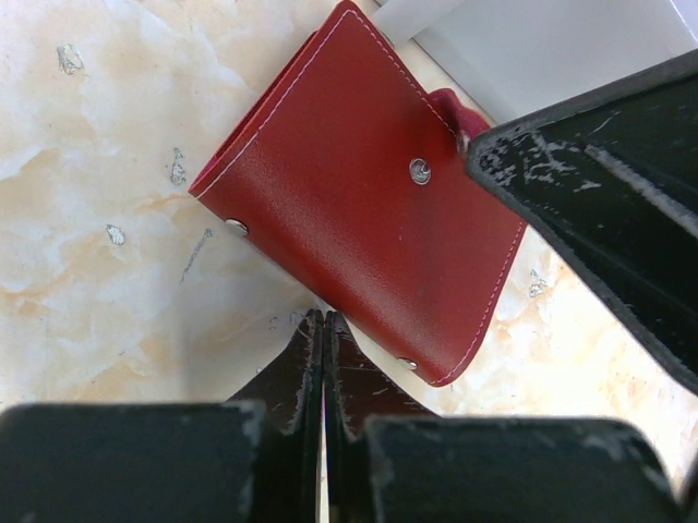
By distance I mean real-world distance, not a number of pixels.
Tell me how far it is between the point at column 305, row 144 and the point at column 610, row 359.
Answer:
Approximately 19.2 cm
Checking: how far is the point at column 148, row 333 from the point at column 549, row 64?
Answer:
Approximately 15.0 cm
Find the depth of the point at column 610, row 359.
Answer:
Approximately 23.6 cm
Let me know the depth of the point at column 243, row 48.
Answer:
Approximately 14.3 cm
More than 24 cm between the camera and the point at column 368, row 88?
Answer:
No
